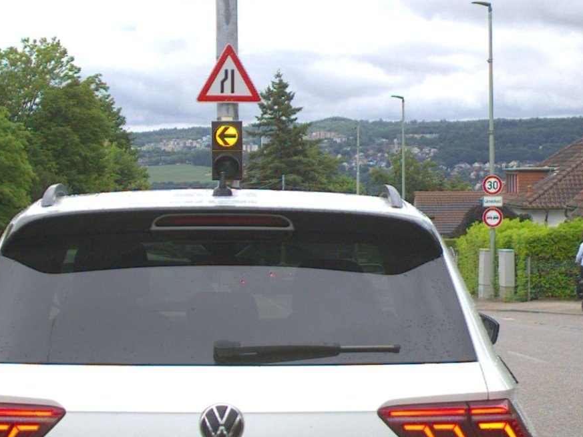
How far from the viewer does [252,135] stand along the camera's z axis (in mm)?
28456

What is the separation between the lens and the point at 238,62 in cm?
2869

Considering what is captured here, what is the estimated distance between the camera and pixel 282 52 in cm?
2868

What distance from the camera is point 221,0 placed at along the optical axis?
2898cm

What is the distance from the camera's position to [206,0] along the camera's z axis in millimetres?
28988

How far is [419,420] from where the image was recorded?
556cm
